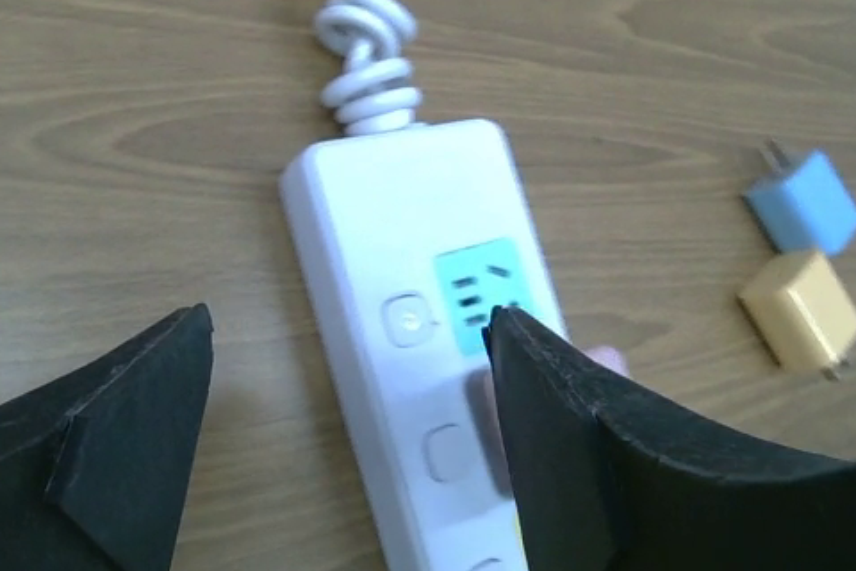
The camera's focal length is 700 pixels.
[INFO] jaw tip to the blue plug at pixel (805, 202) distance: 27.3 centimetres
